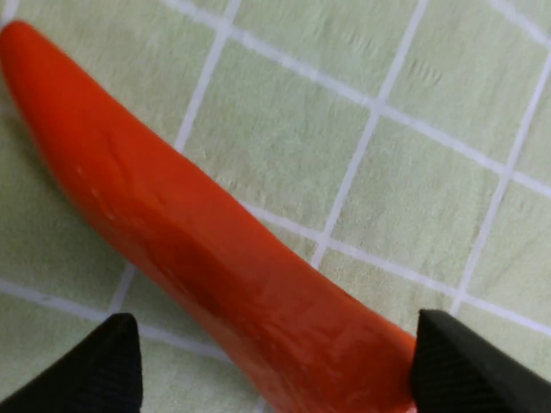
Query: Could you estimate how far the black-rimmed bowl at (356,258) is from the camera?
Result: I can't see the black-rimmed bowl here.
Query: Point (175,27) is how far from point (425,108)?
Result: From point (425,108) to point (175,27) it is 8.8cm.
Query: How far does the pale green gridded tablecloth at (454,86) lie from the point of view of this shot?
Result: In camera coordinates, the pale green gridded tablecloth at (454,86) has a depth of 18.4cm.
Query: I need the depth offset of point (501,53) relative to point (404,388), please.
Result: Along the depth axis, point (501,53) lies beyond point (404,388) by 6.5cm.
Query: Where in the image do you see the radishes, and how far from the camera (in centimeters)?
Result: This photo doesn't show any radishes.
